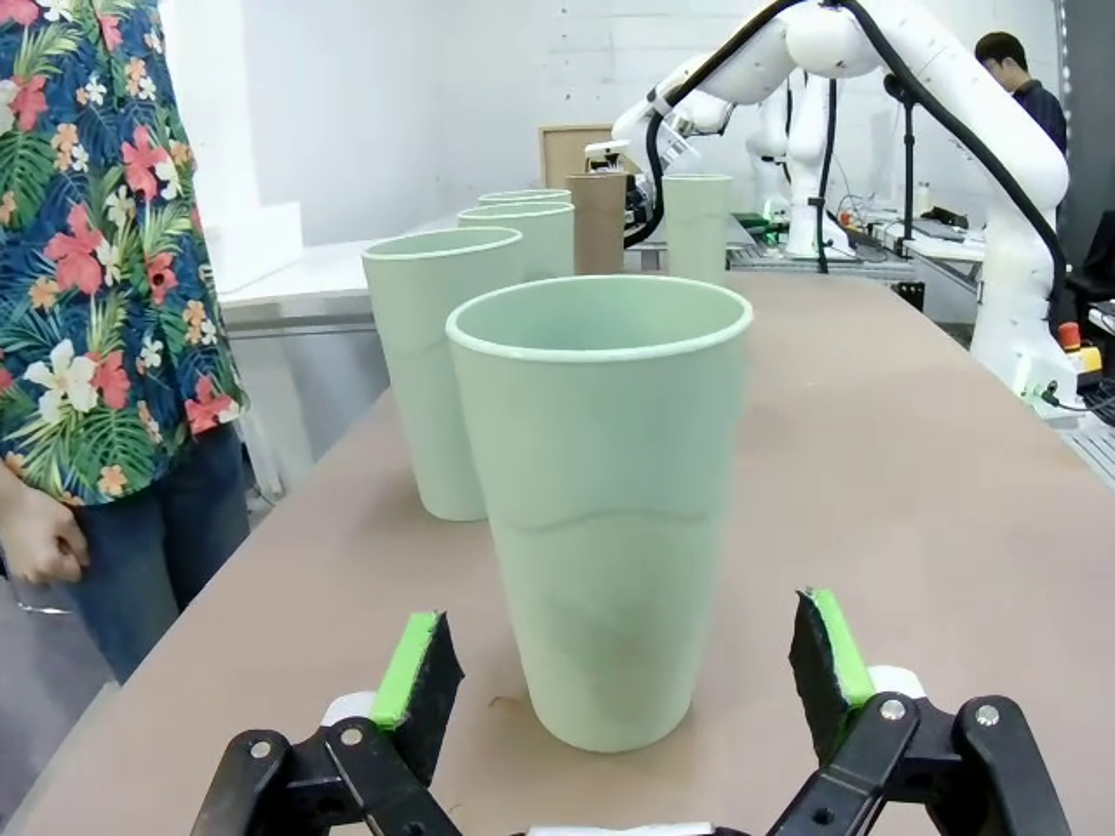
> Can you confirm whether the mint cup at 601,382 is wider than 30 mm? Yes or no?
yes
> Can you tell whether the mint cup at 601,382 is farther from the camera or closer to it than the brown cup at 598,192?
closer
